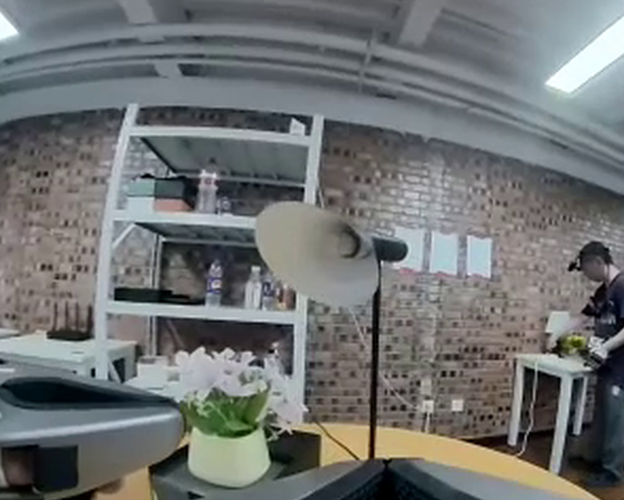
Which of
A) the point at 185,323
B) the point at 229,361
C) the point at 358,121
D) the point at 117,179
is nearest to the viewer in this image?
the point at 229,361

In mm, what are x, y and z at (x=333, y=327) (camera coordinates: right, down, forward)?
(126, 490, 1998)

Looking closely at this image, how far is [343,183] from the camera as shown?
213.4cm

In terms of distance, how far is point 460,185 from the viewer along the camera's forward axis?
84.99 inches

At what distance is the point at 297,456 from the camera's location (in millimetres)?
474

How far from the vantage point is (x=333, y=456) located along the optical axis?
60.7 centimetres

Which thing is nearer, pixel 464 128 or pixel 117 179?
pixel 117 179

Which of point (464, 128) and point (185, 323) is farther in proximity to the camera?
point (464, 128)

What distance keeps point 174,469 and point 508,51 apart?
2767 millimetres

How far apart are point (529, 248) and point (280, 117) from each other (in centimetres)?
207.8

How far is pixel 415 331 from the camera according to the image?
1.985 meters

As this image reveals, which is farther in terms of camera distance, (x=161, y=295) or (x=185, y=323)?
(x=185, y=323)

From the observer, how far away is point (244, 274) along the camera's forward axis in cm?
203.4

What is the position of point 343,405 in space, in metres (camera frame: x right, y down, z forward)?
(0.178, 1.006, 1.912)

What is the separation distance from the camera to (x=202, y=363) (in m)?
0.443

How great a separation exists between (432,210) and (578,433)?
2255 millimetres

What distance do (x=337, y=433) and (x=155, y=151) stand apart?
5.544ft

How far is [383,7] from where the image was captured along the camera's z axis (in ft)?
5.954

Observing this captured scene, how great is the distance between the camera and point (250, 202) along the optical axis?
2108 mm

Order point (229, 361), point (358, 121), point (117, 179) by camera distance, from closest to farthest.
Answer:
point (229, 361), point (117, 179), point (358, 121)

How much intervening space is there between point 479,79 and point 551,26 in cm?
64.2

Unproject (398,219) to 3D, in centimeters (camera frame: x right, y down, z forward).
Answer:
(57.5, -21.7, 210.4)

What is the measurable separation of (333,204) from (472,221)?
1.011 meters
